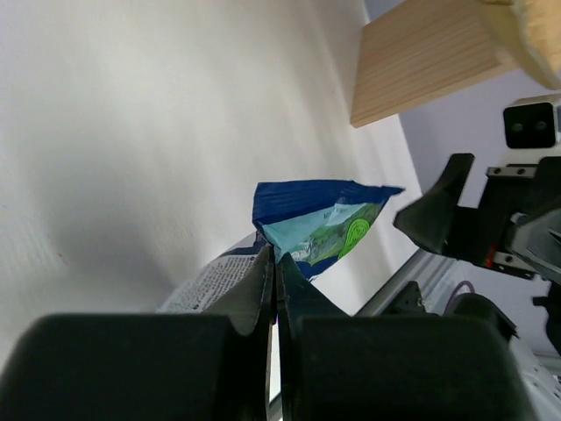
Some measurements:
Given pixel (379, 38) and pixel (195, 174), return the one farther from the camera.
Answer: pixel (379, 38)
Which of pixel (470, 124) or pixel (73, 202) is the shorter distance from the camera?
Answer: pixel (73, 202)
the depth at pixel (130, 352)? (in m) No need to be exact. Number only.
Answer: 0.03
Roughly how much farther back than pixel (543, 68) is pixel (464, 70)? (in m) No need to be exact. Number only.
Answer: 0.09
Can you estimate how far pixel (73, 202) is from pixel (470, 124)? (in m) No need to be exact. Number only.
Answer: 0.64
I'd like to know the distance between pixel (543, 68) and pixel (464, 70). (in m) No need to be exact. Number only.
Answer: 0.10
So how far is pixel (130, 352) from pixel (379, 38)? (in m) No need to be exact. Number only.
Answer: 0.60
